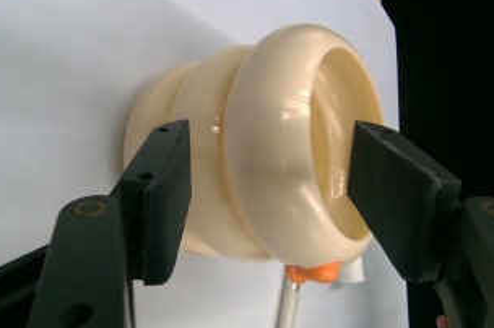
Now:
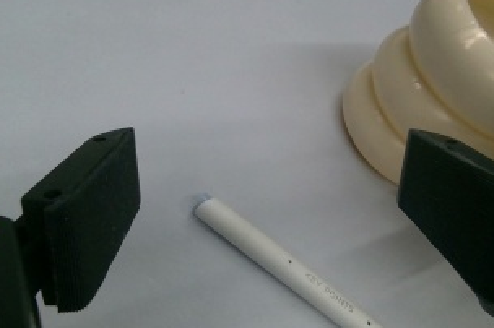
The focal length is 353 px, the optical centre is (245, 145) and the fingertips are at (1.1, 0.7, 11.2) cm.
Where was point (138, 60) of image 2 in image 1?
out of view
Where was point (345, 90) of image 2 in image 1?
[154, 84]
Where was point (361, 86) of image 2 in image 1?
[163, 95]
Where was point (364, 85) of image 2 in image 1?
[167, 95]
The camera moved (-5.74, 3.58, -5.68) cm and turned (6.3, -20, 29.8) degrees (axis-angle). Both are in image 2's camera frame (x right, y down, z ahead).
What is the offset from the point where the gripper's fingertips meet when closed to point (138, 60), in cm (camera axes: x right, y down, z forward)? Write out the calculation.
Match in image 1: out of view, so can't triangulate
Depth ≈ 20.4 cm
Right of the camera = (x − centre x) × depth ÷ focal length = (138 − 245) × 20.4 ÷ 353 = -6.2 cm
Down from the camera = (y − centre y) × depth ÷ focal length = (60 − 145) × 20.4 ÷ 353 = -4.9 cm
Offset = (right, down, depth) − fingertips = (-6.2, -4.9, 20.4) − (1.1, 0.7, 11.2) = (-7.3, -5.6, 9.2) cm
Is that point where the fingertips would close? no
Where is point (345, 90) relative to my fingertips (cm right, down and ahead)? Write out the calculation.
Match in image 1: (154, 84)
Lens distortion: small
Without the rotation = (154, 84) rotated by (-6.3, 20, -29.8) degrees = (267, 144)
Disparity in x = 267 − 345 = -78 px
Pixels from centre = 267 − 245 = 22 px
Depth = (focal length × move right − pixels from centre × move ahead) ÷ disparity = (353 × (-5.74) − 22 × (-5.68)) ÷ (-78) = (-2026.22 − (-124.96)) ÷ (-78) = -1901.26 ÷ (-78) = 24.4 cm
Right of the camera = (x − centre x) × depth ÷ focal length = (345 − 245) × 24.4 ÷ 353 = 6.9 cm
Down from the camera = (y − centre y) × depth ÷ focal length = (90 − 145) × 24.4 ÷ 353 = -3.8 cm
Offset = (right, down, depth) − fingertips = (6.9, -3.8, 24.4) − (1.1, 0.7, 11.2) = (5.8, -4.5, 13.2) cm
Is that point where the fingertips would close? no
